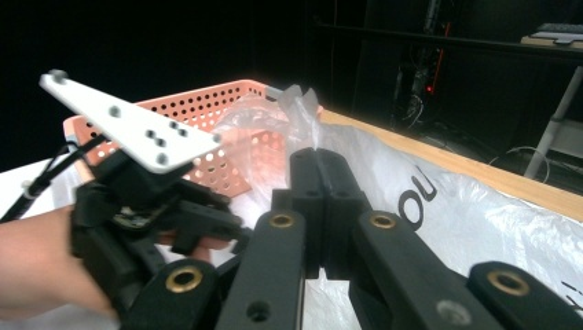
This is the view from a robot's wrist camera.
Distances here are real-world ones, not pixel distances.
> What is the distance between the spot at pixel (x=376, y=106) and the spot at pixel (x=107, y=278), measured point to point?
about 1663 millimeters
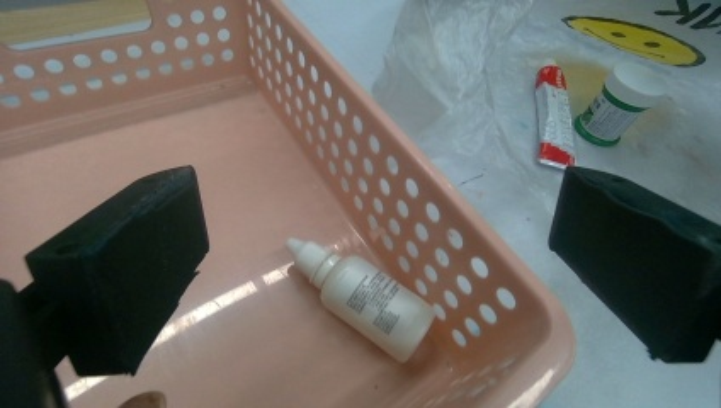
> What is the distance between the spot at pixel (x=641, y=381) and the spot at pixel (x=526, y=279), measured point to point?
about 133 millimeters
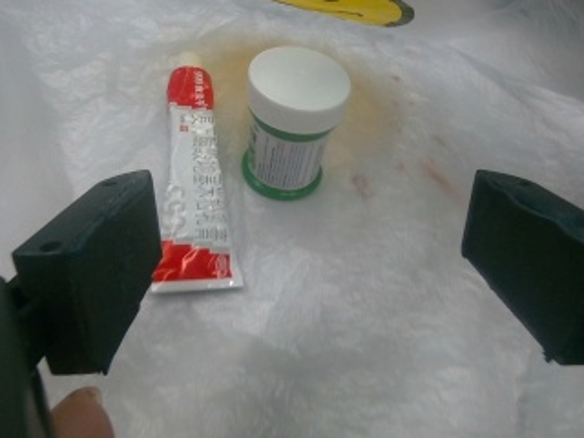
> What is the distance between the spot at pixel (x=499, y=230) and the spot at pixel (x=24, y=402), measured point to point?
about 91 millimeters
